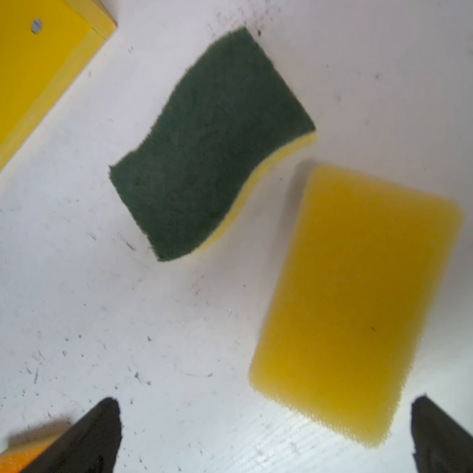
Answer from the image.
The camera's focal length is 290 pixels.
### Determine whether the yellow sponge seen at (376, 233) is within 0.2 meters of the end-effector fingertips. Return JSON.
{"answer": true}

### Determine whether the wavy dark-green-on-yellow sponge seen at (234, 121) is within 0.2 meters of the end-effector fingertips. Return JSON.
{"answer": true}

